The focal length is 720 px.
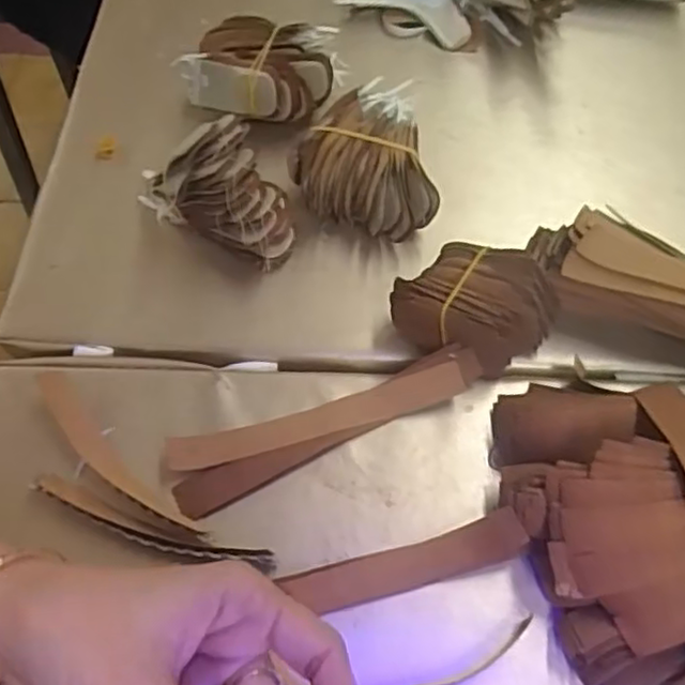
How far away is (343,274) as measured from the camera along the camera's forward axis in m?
0.458

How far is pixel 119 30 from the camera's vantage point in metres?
0.566

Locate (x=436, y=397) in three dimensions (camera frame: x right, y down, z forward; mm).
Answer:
(53, 31, 403)

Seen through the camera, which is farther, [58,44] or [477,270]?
[58,44]

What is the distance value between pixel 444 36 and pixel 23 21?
552mm

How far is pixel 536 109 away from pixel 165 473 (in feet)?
1.164

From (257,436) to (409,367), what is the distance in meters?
0.094

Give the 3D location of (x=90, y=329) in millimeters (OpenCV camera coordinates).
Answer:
(-155, -8, 441)

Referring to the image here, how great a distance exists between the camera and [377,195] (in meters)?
0.442

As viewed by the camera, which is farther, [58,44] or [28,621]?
[58,44]

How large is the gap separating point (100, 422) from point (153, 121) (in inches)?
9.24

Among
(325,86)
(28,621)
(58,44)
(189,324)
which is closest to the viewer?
(28,621)

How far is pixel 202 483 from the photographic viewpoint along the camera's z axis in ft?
1.283

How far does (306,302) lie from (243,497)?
13.0 cm

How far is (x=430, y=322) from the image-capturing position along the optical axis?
1.316ft

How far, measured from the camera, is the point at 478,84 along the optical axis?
0.524 metres

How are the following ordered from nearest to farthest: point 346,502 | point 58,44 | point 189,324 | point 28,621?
1. point 28,621
2. point 346,502
3. point 189,324
4. point 58,44

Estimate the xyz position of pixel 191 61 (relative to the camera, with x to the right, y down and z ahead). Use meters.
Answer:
(-0.103, -0.191, 0.489)

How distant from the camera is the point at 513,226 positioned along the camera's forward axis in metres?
0.476

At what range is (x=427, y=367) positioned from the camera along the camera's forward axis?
1.328 ft

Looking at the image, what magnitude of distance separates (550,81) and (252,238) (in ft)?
0.857

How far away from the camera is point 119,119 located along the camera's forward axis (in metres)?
0.520

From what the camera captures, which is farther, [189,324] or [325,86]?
[325,86]
